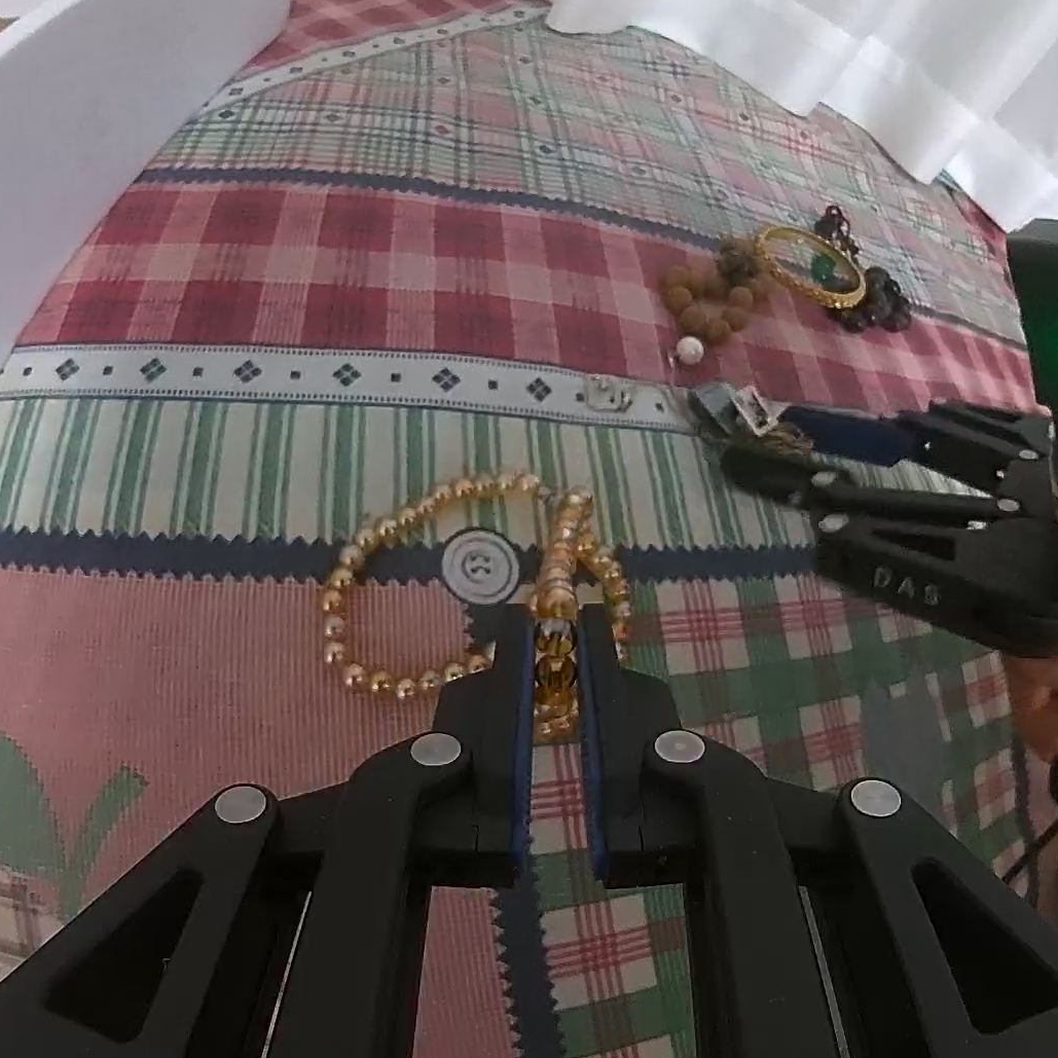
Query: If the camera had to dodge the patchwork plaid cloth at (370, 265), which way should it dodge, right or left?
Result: right
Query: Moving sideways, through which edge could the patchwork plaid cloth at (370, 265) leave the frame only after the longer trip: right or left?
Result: right
